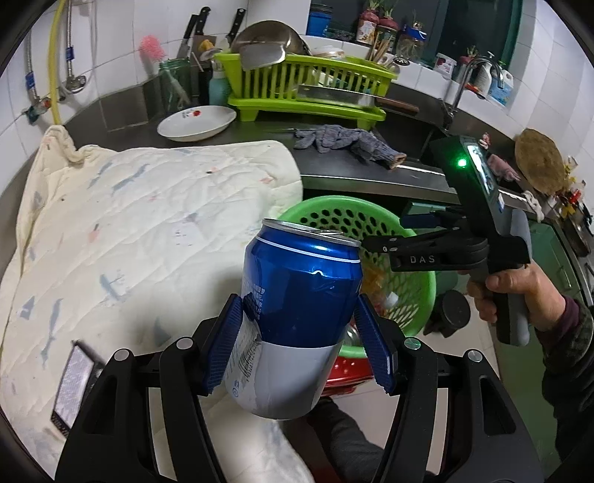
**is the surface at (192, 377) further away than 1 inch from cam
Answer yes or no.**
yes

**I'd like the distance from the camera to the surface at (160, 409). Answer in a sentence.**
Its depth is about 5.4 inches.

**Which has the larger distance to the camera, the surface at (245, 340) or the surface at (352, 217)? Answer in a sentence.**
I'd go with the surface at (352, 217).

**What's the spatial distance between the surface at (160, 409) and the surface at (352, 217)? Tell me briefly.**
About 16.0 inches, straight-line.

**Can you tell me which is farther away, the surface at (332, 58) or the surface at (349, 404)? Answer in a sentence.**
The surface at (349, 404) is further.

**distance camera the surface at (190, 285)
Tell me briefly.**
8.7 inches or so.

